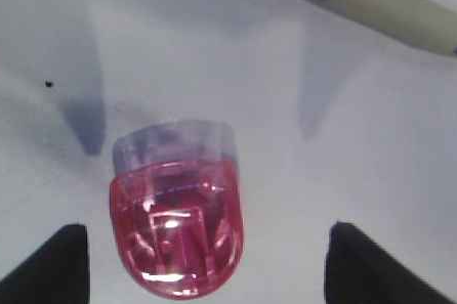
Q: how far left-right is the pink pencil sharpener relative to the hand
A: Left 0.9 centimeters
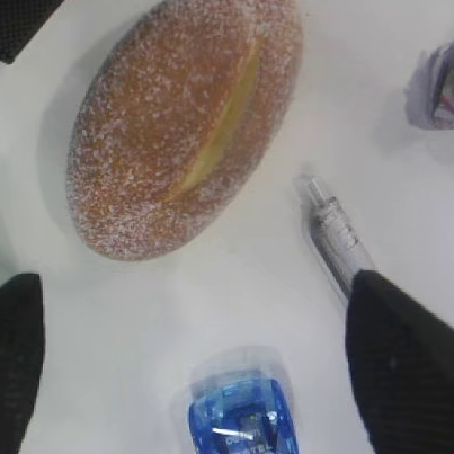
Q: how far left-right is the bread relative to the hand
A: Left 0.3 centimeters
